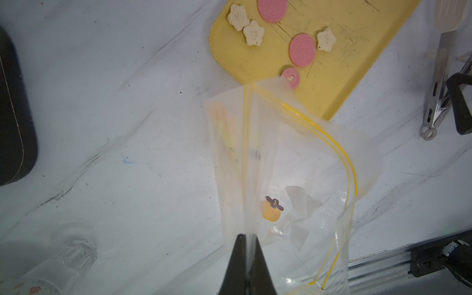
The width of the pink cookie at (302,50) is 0.041 m.
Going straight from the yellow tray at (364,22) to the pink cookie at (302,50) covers 0.110 m.
